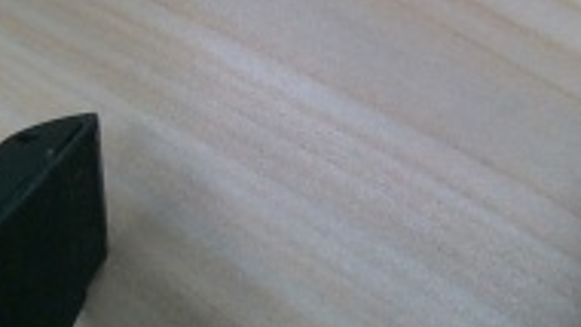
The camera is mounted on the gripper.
<question>From the camera, how far is point x=579, y=148 (m)?</question>
<answer>about 0.109 m</answer>
<question>Give me the range from the camera to point x=279, y=114. Give it in m.</question>
<answer>about 0.114 m</answer>
<question>I want to know how far point x=108, y=282 is from the camera. Give it in m.</question>
<answer>about 0.104 m</answer>
<question>Please compare point x=68, y=313 and point x=386, y=267 and say which is nearer to the camera.</question>
<answer>point x=68, y=313</answer>
<question>How far is it from point x=108, y=282 over to point x=386, y=267 (m)?</question>
<answer>about 0.042 m</answer>
<question>Length of the straight line joining point x=279, y=114 and point x=154, y=236 (m)?</question>
<answer>about 0.029 m</answer>
